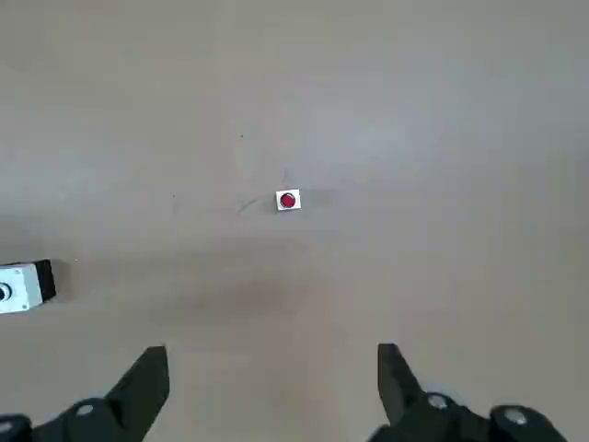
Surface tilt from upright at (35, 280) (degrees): 1
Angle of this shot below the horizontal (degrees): 84
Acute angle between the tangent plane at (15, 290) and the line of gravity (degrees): 82
